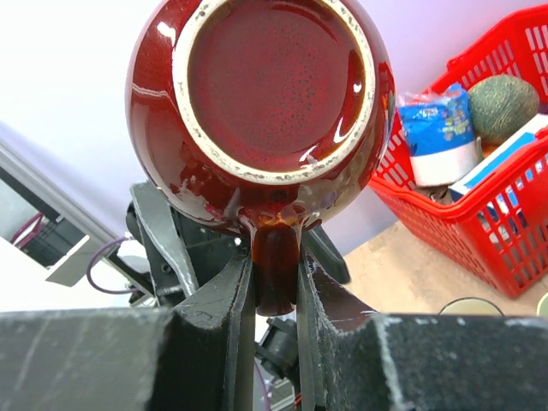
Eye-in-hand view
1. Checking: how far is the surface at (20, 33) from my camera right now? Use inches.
~23.3in
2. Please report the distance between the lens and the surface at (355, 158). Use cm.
~10.7cm
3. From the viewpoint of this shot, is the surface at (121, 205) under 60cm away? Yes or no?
No
